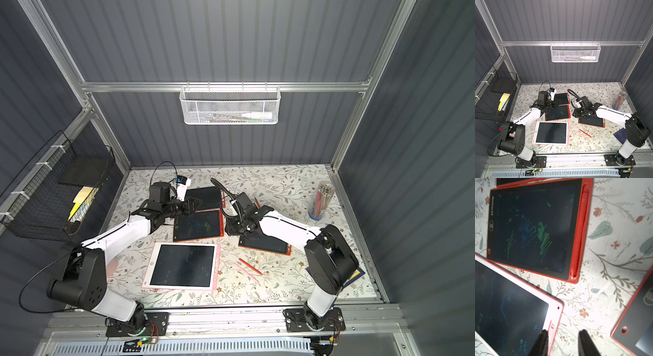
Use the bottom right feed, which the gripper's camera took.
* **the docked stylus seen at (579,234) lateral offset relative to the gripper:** right by 1.9 centimetres
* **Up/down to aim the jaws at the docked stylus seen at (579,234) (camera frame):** up
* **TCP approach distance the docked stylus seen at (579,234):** 11.1 centimetres
